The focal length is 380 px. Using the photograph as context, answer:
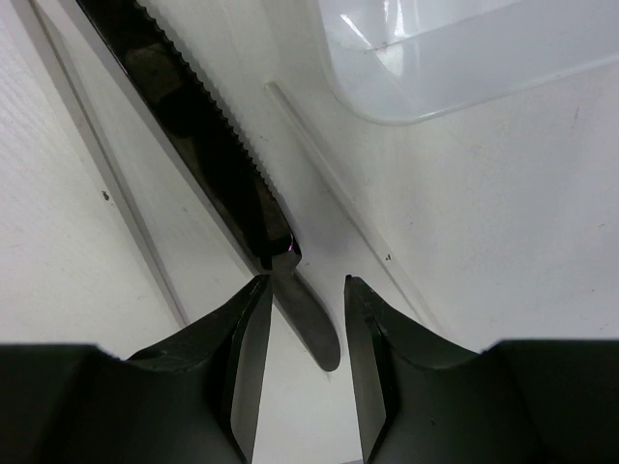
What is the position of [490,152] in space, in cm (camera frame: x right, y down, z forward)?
(6.4, -2.7, 13.2)

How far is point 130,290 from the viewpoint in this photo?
163 mm

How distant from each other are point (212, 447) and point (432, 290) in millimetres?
142

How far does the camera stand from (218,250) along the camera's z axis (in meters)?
0.152

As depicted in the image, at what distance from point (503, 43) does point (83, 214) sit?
0.137 m

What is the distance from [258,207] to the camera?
134 mm

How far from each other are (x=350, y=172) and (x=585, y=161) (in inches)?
3.49

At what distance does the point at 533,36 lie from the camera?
0.293ft

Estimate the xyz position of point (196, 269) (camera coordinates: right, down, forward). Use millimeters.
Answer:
(-45, 16, 158)

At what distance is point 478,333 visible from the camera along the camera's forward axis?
0.735 feet

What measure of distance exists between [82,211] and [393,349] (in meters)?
0.114

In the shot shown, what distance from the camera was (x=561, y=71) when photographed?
0.261 feet

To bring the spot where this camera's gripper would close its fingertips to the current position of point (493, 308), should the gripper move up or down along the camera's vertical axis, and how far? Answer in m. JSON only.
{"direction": "down", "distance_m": 0.022}

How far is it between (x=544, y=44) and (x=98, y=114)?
0.381ft

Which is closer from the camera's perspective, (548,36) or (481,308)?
(548,36)

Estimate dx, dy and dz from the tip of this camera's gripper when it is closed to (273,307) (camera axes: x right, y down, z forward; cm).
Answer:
(-1.6, 1.6, 3.3)

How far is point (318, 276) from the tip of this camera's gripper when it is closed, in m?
0.022

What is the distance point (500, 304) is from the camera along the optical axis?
204 millimetres

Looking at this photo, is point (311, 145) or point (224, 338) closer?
point (224, 338)

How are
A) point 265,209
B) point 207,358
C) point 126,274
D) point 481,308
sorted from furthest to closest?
point 481,308 > point 126,274 > point 265,209 > point 207,358

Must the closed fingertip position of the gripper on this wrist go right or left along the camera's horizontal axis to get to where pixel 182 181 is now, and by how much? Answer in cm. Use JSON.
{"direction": "left", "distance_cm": 4.1}

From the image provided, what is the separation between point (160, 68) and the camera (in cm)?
9.8

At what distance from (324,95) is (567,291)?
0.177 m

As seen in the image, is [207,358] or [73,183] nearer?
[207,358]

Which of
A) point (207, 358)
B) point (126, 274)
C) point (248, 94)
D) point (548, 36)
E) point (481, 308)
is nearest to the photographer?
point (207, 358)

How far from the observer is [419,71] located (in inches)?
3.55

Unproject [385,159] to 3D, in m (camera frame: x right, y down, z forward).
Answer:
(0.027, -0.024, 0.129)
